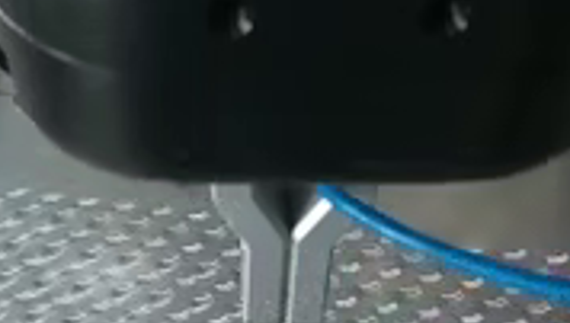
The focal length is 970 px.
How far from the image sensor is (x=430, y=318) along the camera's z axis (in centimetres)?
46.9

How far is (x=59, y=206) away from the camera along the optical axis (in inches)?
19.94

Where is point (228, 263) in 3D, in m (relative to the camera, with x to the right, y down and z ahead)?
(-0.028, 0.052, 0.487)

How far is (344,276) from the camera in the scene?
19.01 inches

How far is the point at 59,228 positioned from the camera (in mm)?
498

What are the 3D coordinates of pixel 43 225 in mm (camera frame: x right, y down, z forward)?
(-126, 33, 499)

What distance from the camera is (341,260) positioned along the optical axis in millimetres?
489

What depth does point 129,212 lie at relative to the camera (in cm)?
50.4

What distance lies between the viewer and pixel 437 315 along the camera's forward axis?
1.546 feet

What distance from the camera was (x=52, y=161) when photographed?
0.524 metres

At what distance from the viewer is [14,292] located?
47.5 cm
